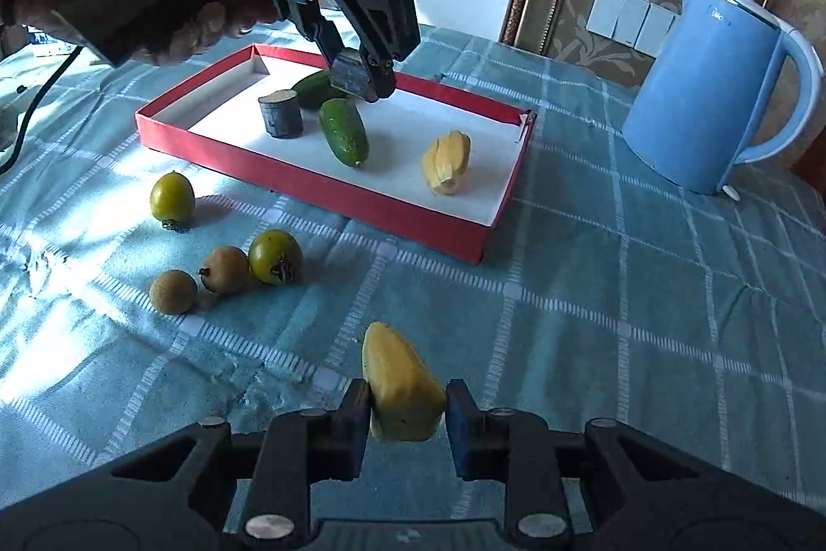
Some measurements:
- What would you say the width of the green tomato at x=275, y=254 is?
A. 3.3 cm B. 5.8 cm
- A
- Is the red box at x=457, y=237 nearer to the camera than the blue kettle, or the other way round?
A. the blue kettle B. the red box
- B
- How far into the scene is the green tomato at x=275, y=254, counting from the camera?
A. 26.8 cm B. 49.5 cm C. 14.5 cm
- A
